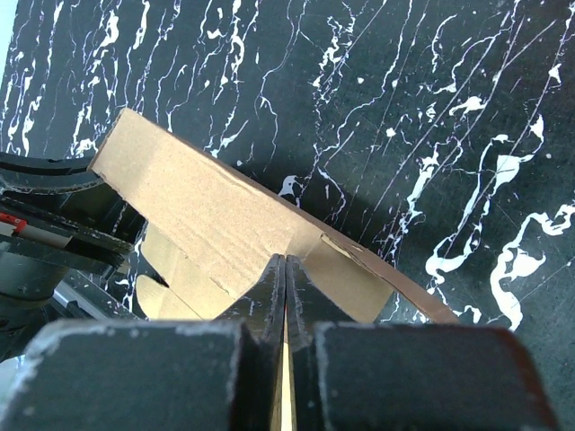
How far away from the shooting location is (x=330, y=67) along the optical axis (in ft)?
0.92

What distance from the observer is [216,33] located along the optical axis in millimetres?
337

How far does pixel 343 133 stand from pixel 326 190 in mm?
47

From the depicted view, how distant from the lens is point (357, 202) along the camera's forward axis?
0.27 meters

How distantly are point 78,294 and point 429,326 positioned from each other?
0.49 meters

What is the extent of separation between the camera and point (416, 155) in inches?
9.83

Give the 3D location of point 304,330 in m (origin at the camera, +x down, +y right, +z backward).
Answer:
(0.023, 0.003, -0.072)

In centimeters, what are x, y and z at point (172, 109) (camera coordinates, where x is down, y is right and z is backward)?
(-11.4, -12.2, -36.2)

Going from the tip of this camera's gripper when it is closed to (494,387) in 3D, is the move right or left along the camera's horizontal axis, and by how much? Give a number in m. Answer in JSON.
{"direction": "right", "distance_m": 0.020}

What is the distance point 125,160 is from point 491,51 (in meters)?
0.25

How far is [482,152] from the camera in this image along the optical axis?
0.23 meters

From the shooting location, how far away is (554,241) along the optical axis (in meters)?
0.21

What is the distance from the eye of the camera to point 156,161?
21.0 centimetres

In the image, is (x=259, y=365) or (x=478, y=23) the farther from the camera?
(x=478, y=23)

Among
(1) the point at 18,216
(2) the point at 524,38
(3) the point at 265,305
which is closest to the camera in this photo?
(3) the point at 265,305

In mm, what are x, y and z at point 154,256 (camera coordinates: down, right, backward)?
(39, -143, -367)

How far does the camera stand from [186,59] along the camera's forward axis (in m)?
0.35

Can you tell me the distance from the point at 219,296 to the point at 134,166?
144 millimetres

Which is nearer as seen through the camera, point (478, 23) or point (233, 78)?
point (478, 23)

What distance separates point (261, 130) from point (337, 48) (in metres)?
0.09

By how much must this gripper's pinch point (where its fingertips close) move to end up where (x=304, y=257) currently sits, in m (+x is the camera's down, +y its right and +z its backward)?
(-0.003, 0.007, -0.002)

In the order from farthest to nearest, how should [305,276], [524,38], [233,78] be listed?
[233,78] > [524,38] > [305,276]

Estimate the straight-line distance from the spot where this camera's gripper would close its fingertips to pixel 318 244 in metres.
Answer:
0.02

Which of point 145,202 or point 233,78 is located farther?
point 233,78

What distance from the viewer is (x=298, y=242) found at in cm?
15.4

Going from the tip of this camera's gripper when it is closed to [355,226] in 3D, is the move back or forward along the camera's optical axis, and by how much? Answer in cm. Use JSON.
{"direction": "forward", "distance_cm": 12.1}

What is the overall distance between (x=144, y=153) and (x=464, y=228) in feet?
0.70
